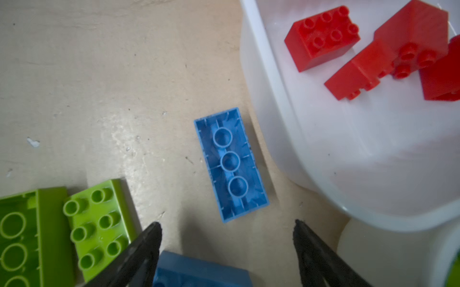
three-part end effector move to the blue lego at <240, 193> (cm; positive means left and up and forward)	[-0.9, 1.4, 1.5]
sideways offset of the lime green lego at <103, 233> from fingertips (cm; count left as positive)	8.0
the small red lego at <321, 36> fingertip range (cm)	15.4
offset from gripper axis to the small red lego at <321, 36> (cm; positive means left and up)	[-7.7, 9.9]
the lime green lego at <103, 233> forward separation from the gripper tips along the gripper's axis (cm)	0.8
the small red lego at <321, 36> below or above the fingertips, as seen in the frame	above
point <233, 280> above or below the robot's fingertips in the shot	below
